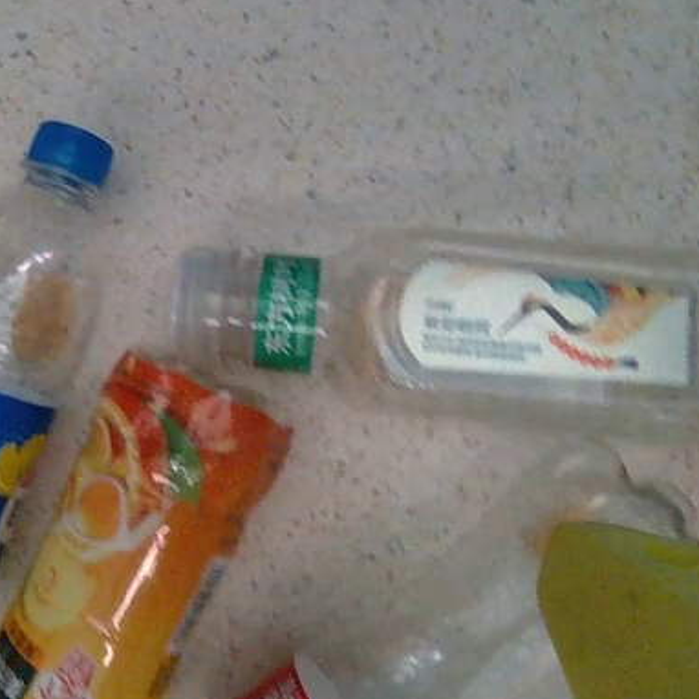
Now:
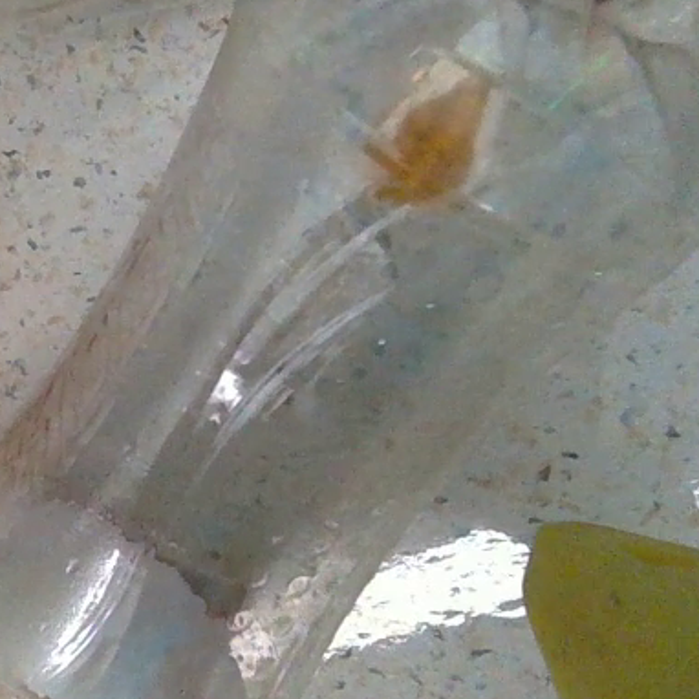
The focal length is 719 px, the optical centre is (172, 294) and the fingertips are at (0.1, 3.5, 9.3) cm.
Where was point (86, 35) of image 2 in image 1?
[402, 420]
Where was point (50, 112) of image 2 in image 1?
[370, 450]
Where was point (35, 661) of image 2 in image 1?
out of view
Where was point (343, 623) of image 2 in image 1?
out of view
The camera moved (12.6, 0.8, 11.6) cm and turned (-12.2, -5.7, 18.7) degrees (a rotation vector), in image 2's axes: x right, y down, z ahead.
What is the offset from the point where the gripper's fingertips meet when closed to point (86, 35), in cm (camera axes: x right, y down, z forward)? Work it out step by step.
Same point in image 1: (402, 420)
Lens distortion: small
Corrected for the turn = (402, 420) rotated by (12.2, 5.7, -18.7) degrees = (486, 175)
Disparity in x = 486 - 86 = 400 px
Pixels from centre = 486 - 172 = 314 px
Depth = (focal length * move right - pixels from centre * move ahead) / disparity = (719 * 12.6 - 314 * 11.6) / 400 = (9059.4 - 3642.4) / 400 = 5417 / 400 = 13.5 cm
Right of the camera = (x - centre x) * depth / focal length = (86 - 172) * 13.5 / 719 = -1.6 cm
Down from the camera = (y - centre y) * depth / focal length = (35 - 294) * 13.5 / 719 = -4.9 cm
Offset = (right, down, depth) - fingertips = (-1.6, -4.9, 13.5) - (0.1, 3.5, 9.3) = (-1.7, -8.4, 4.2) cm
If I closed now, would that point be between the fingertips? no
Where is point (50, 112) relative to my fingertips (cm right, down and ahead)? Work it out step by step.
Same point in image 1: (370, 450)
Lens distortion: small
Corrected for the turn = (370, 450) rotated by (12.2, 5.7, -18.7) degrees = (461, 215)
Disparity in x = 461 - 50 = 411 px
Pixels from centre = 461 - 172 = 289 px
Depth = (focal length * move right - pixels from centre * move ahead) / disparity = (719 * 12.6 - 289 * 11.6) / 411 = (9059.4 - 3352.4) / 411 = 5707 / 411 = 13.9 cm
Right of the camera = (x - centre x) * depth / focal length = (50 - 172) * 13.9 / 719 = -2.4 cm
Down from the camera = (y - centre y) * depth / focal length = (112 - 294) * 13.9 / 719 = -3.5 cm
Offset = (right, down, depth) - fingertips = (-2.4, -3.5, 13.9) - (0.1, 3.5, 9.3) = (-2.5, -7.0, 4.6) cm
If I closed now, would that point be between the fingertips? no
